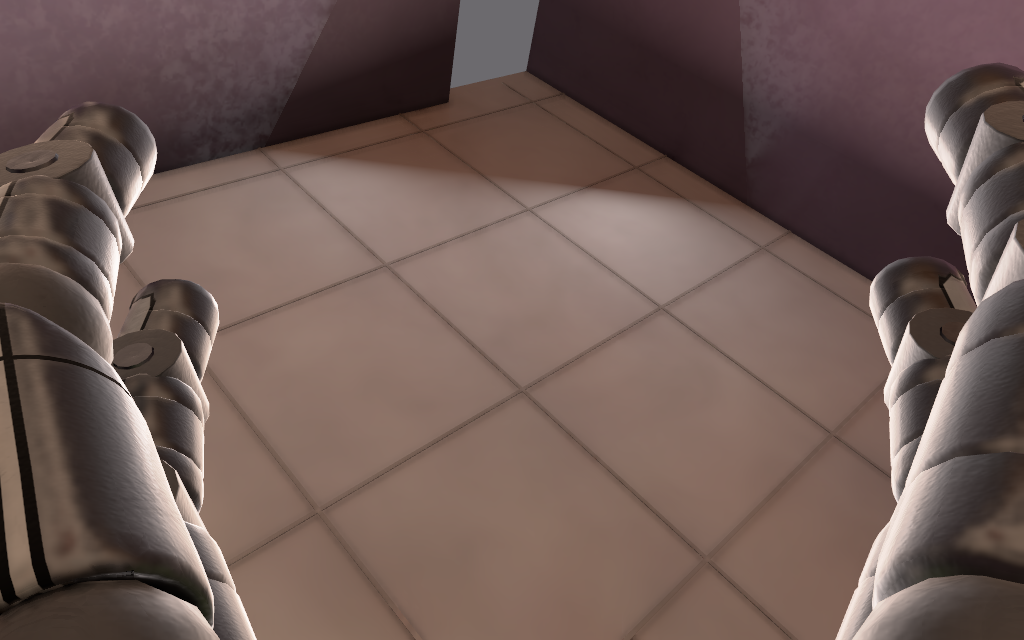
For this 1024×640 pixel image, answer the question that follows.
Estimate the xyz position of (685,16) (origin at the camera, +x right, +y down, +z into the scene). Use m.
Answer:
(0.645, -1.128, 2.668)

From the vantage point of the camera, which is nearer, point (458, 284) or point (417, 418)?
point (417, 418)

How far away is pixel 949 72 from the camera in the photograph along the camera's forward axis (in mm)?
2118

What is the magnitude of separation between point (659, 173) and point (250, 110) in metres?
1.528

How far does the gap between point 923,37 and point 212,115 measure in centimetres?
219.8

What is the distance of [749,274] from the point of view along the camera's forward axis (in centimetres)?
242.7

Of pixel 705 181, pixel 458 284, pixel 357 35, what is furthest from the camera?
pixel 705 181

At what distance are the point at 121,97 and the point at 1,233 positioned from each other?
2.345m

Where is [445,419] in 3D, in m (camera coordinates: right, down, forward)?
(-0.162, 0.242, 1.748)

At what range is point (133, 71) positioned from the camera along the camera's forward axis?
205.5cm

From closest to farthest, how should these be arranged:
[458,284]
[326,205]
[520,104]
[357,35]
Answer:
[458,284], [326,205], [357,35], [520,104]

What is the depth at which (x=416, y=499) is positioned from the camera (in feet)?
5.151

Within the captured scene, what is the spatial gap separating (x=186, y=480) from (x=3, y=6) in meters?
2.184

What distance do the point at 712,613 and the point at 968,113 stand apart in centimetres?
156.1

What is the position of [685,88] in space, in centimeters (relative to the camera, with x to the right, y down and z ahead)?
(67.2, -89.7, 277.9)

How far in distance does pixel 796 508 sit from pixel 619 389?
517mm

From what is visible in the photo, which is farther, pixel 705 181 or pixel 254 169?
pixel 705 181

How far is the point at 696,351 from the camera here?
82.25 inches

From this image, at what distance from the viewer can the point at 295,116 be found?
8.258 ft

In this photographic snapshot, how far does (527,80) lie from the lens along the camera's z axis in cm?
328.3

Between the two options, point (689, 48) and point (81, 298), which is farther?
point (689, 48)

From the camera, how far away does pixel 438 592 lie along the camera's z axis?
56.02 inches

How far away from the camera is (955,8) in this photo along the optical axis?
2049 mm
